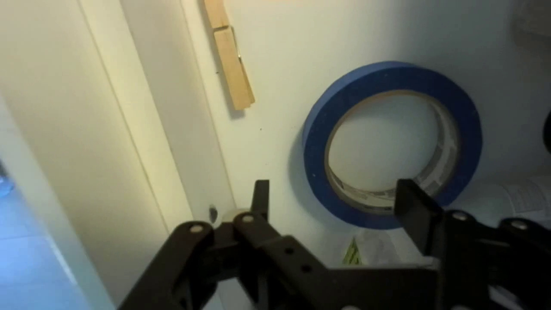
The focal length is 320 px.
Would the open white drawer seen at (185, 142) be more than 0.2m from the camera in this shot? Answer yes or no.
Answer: No
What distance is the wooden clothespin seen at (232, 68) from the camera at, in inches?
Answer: Its depth is about 7.5in.
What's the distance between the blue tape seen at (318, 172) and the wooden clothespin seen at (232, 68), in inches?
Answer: Close to 3.4in.
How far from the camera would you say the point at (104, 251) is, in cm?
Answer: Depth: 11.6cm.
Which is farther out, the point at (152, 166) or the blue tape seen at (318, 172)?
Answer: The blue tape seen at (318, 172) is deeper.
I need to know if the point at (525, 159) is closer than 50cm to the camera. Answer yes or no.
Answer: Yes
